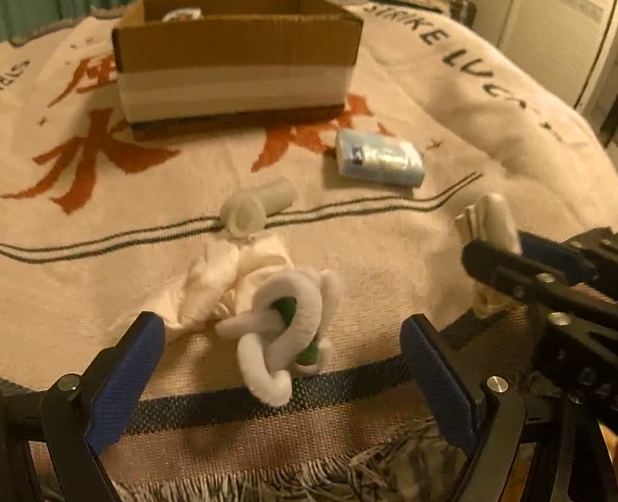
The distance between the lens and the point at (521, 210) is 188mm.
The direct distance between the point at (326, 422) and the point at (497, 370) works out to 95mm.
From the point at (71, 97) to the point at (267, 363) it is 399mm.
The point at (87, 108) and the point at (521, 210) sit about 436mm from each other.
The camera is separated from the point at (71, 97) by 285mm.
